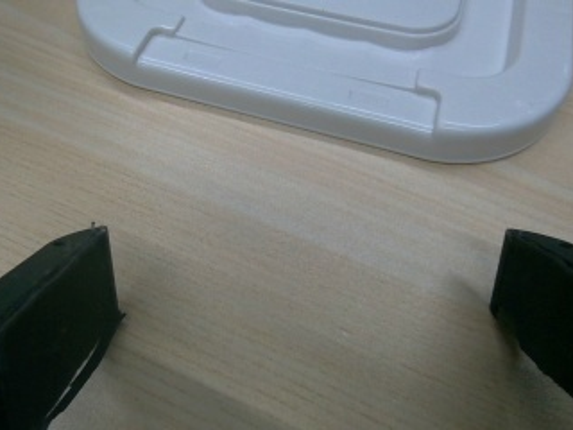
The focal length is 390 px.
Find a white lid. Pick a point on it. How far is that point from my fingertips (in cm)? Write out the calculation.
Where the fingertips would meet: at (298, 237), depth ≈ 11.2 cm
White lid: at (430, 79), depth ≈ 11.5 cm
Forward = object depth − fingertip depth = 11.5 − 11.2 = 0.3 cm
Right of the fingertips ≈ 3.9 cm
Down from the fingertips ≈ -4.7 cm
Total distance = √(forward² + right² + down²) = √(0.3² + 3.9² + (-4.7)²) = 6.1 cm
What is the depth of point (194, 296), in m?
0.098
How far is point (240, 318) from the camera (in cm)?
9.6
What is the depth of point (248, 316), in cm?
9.6
